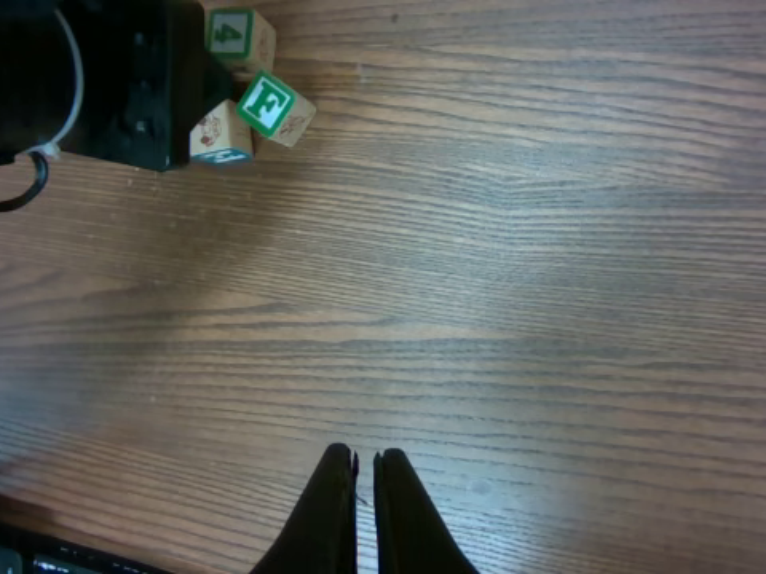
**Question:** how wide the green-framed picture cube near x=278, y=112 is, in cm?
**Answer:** 3.9 cm

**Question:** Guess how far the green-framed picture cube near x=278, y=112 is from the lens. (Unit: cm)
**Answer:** 29.7 cm

